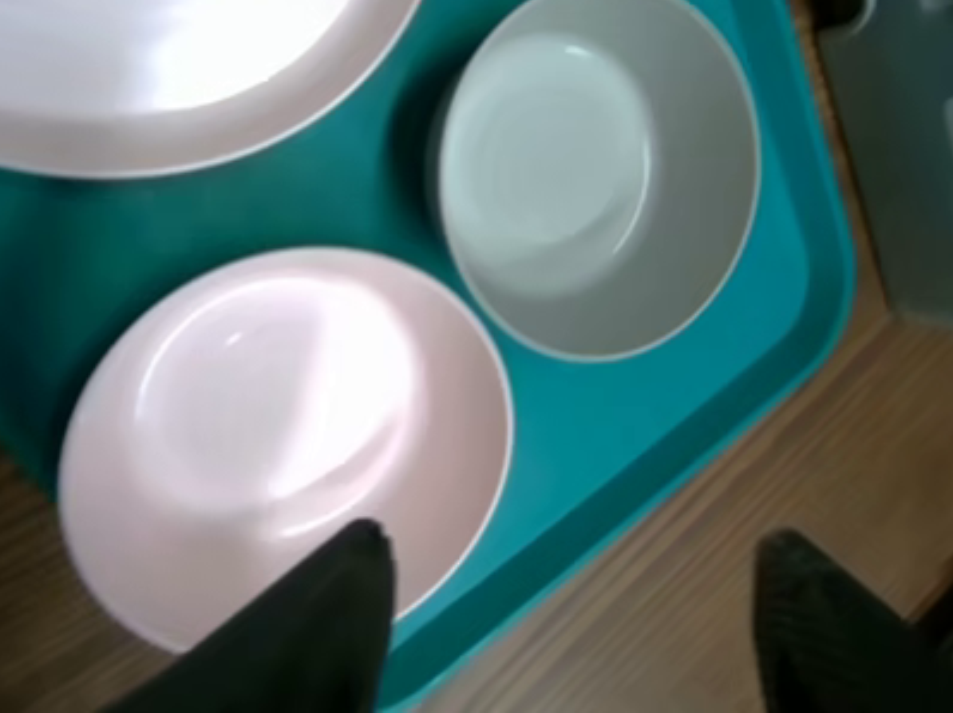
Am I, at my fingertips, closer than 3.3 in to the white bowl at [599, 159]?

no

